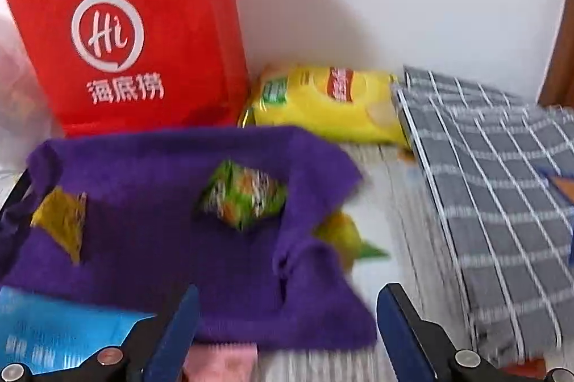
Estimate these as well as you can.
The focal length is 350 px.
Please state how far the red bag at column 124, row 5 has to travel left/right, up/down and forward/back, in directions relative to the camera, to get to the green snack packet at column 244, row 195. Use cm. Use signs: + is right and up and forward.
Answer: (11.1, -17.0, 2.6)
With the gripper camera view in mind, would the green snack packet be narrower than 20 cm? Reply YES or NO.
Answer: YES
